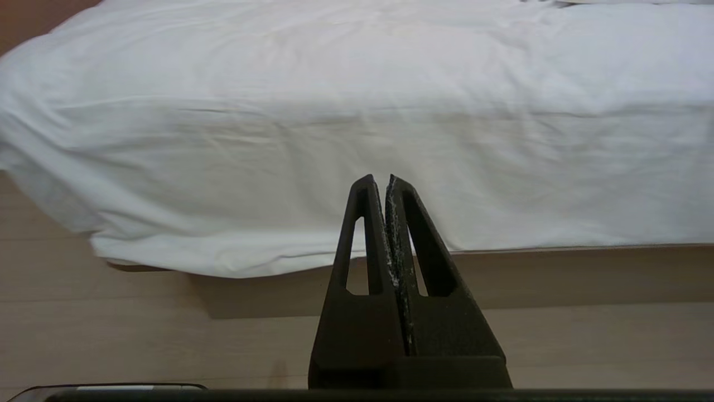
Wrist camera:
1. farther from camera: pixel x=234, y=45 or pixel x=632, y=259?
pixel x=632, y=259
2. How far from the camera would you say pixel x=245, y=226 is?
approximately 54.0 centimeters
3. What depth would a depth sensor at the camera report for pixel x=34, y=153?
approximately 45.1 centimeters
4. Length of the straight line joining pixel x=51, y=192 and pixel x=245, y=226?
approximately 27.8 centimeters
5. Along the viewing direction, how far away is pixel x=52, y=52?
approximately 47.1 centimeters
